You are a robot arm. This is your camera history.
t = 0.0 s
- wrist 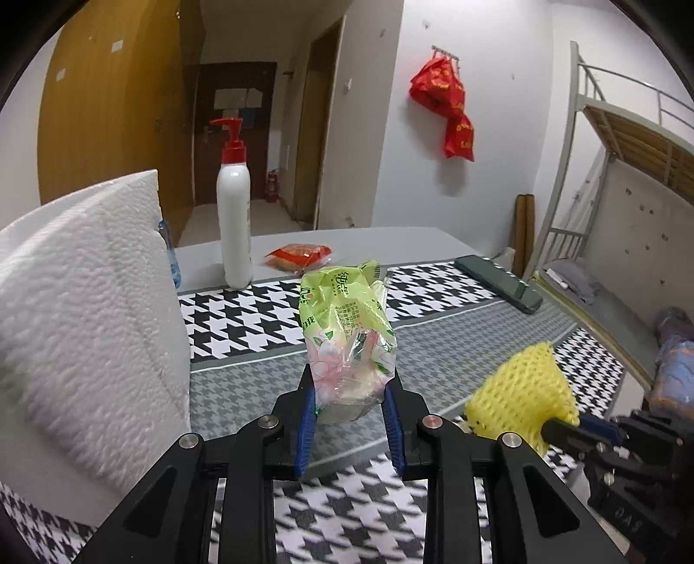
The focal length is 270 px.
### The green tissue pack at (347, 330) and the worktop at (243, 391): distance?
12.9 centimetres

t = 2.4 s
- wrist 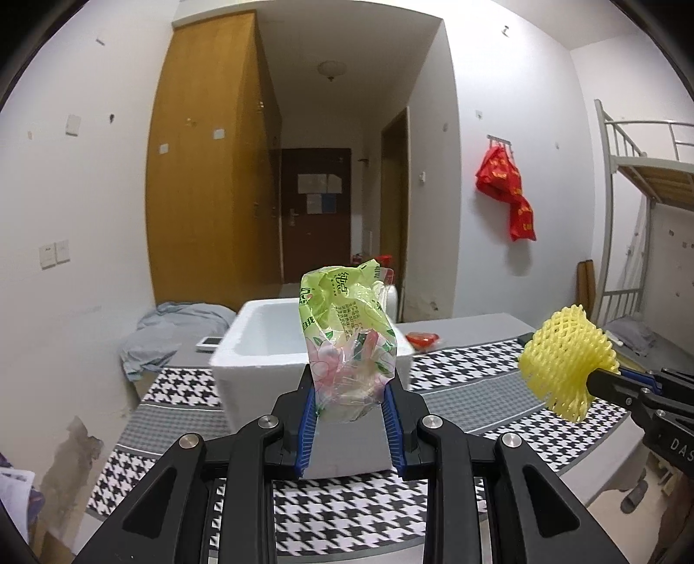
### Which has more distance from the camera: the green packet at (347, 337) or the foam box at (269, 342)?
the foam box

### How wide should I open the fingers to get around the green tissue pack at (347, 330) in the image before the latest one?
3.8 centimetres

